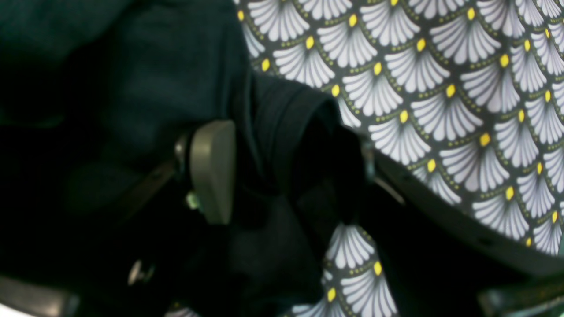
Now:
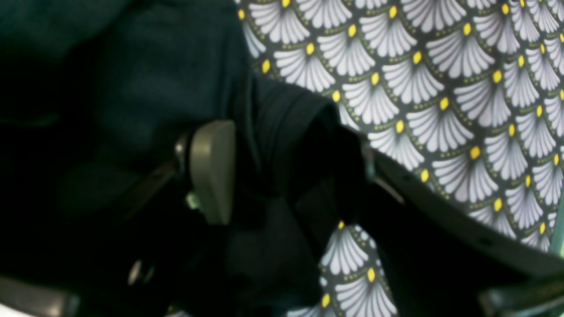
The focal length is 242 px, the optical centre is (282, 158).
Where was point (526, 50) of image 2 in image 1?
[531, 34]
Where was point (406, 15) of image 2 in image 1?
[408, 2]
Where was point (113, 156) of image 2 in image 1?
[116, 155]
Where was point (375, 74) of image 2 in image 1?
[377, 63]
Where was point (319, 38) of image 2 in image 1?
[319, 31]
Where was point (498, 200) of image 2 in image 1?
[509, 188]
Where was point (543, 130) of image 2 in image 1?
[552, 116]
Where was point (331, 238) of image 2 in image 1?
[334, 233]
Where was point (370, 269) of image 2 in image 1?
[376, 263]
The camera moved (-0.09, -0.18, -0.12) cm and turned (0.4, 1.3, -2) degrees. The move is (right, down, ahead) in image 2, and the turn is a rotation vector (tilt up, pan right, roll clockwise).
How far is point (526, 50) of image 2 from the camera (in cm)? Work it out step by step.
Same point in image 1: (531, 34)
Lens distortion: too large to triangulate
Estimated depth ≈ 13.9 cm
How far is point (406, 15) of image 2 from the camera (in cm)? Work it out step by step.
Same point in image 1: (408, 2)
Lens distortion: small
With the camera's turn undone = (408, 2) rotated by (-0.4, -1.3, 2) degrees = (406, 10)
Parallax in y = 10 - 15 = -5 px, too small to triangulate
Estimated depth ≈ 13.1 cm
